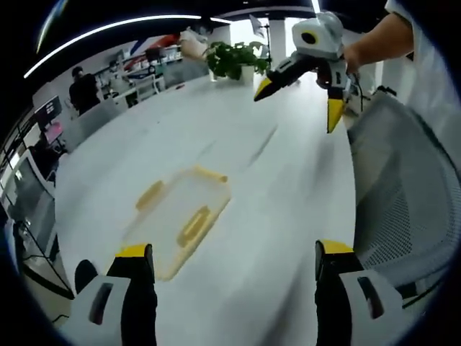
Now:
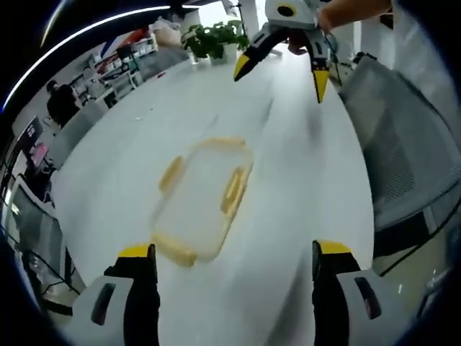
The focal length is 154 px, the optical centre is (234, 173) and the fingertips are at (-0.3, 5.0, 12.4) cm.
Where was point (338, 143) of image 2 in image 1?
[330, 186]
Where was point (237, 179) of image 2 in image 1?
[200, 218]
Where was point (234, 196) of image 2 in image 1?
[195, 232]
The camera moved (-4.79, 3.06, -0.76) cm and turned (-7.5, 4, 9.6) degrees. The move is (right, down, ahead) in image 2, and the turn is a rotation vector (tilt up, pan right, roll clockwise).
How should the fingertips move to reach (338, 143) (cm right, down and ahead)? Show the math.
Same point in image 1: (330, 186)
Lens distortion: too large to triangulate
Depth by eye ≈ 23.4 cm
Right of the camera ≈ 19.3 cm
Down from the camera ≈ -5.7 cm
From the fingertips = (right, down, depth) - fingertips = (19.3, -5.7, 23.4) - (-0.3, 5.0, 12.4) = (19.6, -10.7, 11.0) cm
Between the fingers? no
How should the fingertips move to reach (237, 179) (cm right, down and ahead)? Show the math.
Same point in image 1: (200, 218)
Lens distortion: small
With the camera's turn undone = (200, 218) rotated by (7.5, -4, -9.6) degrees = (196, 203)
Disparity in x = 196 - 237 = -41 px
Pixels from centre = 196 - 234 = -38 px
Depth = (focal length · move right - pixels from centre · move ahead) / disparity = (154 · (-4.79) - (-38) · (-0.76)) / (-41) = (-737.66 - 28.88) / (-41) = -766.54 / (-41) = 18.7 cm
Right of the camera = (x - centre x) · depth / focal length = (237 - 234) · 18.7 / 154 = 0.4 cm
Down from the camera = (y - centre y) · depth / focal length = (179 - 173) · 18.7 / 154 = 0.7 cm
From the fingertips = (right, down, depth) - fingertips = (0.4, 0.7, 18.7) - (-0.3, 5.0, 12.4) = (0.7, -4.3, 6.3) cm
Between the fingers? no
